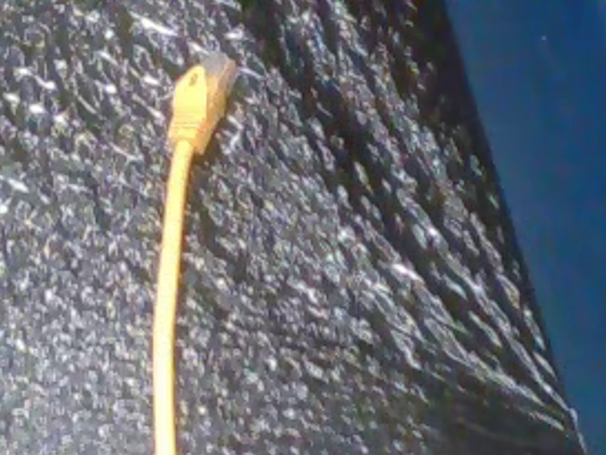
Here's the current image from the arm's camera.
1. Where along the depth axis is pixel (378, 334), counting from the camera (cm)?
43.1 cm or so.
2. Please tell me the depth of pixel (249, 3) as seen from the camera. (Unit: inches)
18.5 in or so.
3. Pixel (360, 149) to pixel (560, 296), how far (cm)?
It's about 9.2 cm.
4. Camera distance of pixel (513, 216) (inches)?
19.2 in from the camera.
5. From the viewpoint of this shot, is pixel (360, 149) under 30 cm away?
No.
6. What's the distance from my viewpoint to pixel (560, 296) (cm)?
Somewhere near 48.1 cm.
